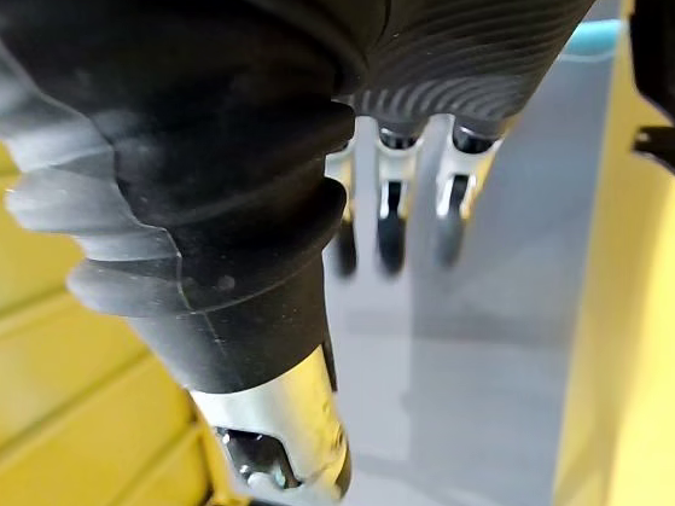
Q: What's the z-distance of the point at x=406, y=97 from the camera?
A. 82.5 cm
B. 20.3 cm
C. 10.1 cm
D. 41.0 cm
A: C. 10.1 cm
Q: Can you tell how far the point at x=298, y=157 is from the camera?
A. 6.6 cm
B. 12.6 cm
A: A. 6.6 cm
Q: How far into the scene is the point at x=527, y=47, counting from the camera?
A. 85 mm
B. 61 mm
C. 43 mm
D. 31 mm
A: A. 85 mm
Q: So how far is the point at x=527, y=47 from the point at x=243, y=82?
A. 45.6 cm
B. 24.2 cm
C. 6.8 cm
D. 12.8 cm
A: C. 6.8 cm
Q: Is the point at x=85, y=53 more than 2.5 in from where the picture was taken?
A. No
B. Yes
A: A. No
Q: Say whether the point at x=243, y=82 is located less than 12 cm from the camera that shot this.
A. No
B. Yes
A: B. Yes
